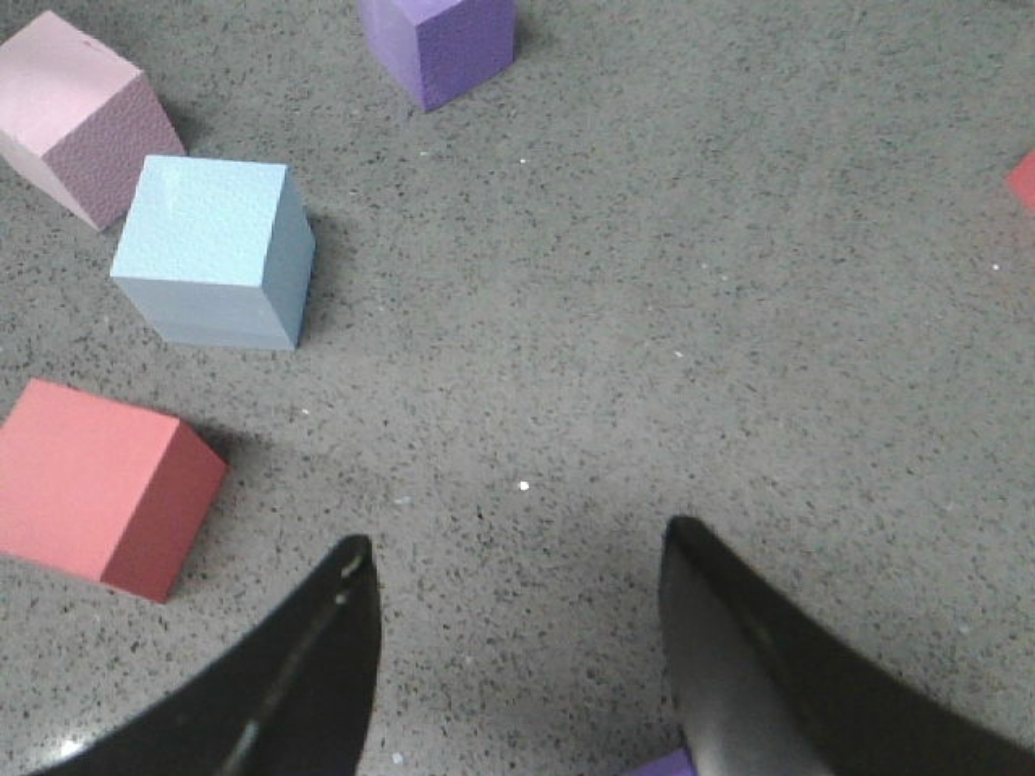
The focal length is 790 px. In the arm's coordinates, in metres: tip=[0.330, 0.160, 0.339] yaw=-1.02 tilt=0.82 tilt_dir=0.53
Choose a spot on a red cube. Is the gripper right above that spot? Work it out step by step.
Red cube: pixel (109, 484)
Going straight down, the gripper lands at: (525, 703)
Offset right in the image ≈ -0.146 m
Offset up in the image ≈ 0.070 m
Image right, in the arm's axes = (cos(yaw), sin(yaw)) = (cos(-1.02), sin(-1.02)) = (0.523, -0.852)
Image up, in the arm's axes = (-sin(yaw), cos(yaw)) = (0.852, 0.523)
Move = offset right × image right + offset up × image up = -0.146 × (0.523, -0.852) + 0.070 × (0.852, 0.523) = (-0.017, 0.161) m
Target = tip + move = (0.330, 0.160) + (-0.017, 0.161) = (0.313, 0.321) m
Distance to move = √((-0.017)² + 0.161²) = 0.162 m
Lined up (within 0.02 m)? 0.162 ≥ 0.02, so no
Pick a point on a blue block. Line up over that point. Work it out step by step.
Blue block: pixel (217, 246)
Going straight down, the gripper lands at: (525, 703)
Offset right in the image ≈ -0.121 m
Offset up in the image ≈ 0.167 m
Image right, in the arm's axes = (cos(yaw), sin(yaw)) = (cos(-1.02), sin(-1.02)) = (0.523, -0.852)
Image up, in the arm's axes = (-sin(yaw), cos(yaw)) = (0.852, 0.523)
Move = offset right × image right + offset up × image up = -0.121 × (0.523, -0.852) + 0.167 × (0.852, 0.523) = (0.079, 0.190) m
Target = tip + move = (0.330, 0.160) + (0.079, 0.190) = (0.409, 0.350) m
Distance to move = √(0.079² + 0.190²) = 0.206 m
Lined up already (within 0.02 m)? 0.206 ≥ 0.02, so no
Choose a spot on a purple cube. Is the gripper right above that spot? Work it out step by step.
Purple cube: pixel (440, 47)
Going straight down, the gripper lands at: (525, 703)
Offset right in the image ≈ -0.036 m
Offset up in the image ≈ 0.299 m
Image right, in the arm's axes = (cos(yaw), sin(yaw)) = (cos(-1.02), sin(-1.02)) = (0.523, -0.852)
Image up, in the arm's axes = (-sin(yaw), cos(yaw)) = (0.852, 0.523)
Move = offset right × image right + offset up × image up = -0.036 × (0.523, -0.852) + 0.299 × (0.852, 0.523) = (0.236, 0.187) m
Target = tip + move = (0.330, 0.160) + (0.236, 0.187) = (0.566, 0.347) m
Distance to move = √(0.236² + 0.187²) = 0.301 m
Lined up (within 0.02 m)? 0.301 ≥ 0.02, so no
